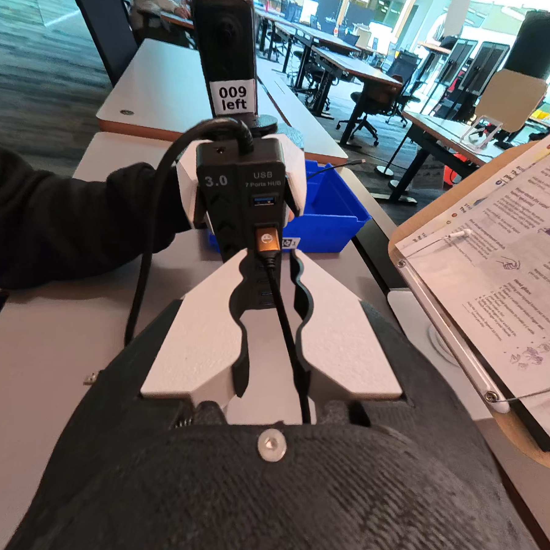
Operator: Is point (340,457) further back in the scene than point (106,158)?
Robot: nope
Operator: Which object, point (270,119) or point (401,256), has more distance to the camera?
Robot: Looks like point (401,256).
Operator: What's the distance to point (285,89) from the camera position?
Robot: 132.3 cm from the camera.
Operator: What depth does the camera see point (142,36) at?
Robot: Approximately 216.2 cm.
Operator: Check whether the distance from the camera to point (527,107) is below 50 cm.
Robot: nope
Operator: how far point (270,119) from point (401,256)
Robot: approx 29.5 cm
